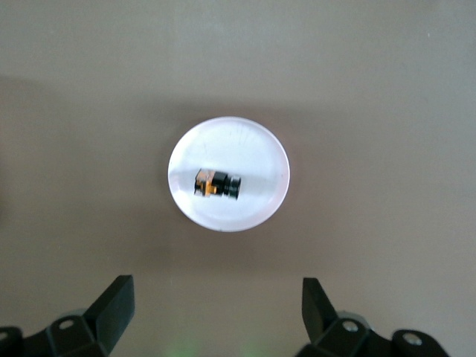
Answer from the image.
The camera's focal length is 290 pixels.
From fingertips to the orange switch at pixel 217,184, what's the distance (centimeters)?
26.4 cm

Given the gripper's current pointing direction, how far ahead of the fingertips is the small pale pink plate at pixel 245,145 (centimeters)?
28.5 cm

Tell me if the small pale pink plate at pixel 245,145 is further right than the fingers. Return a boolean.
true

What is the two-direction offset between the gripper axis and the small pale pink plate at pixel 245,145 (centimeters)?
right by 2.2 cm, up by 7.9 cm

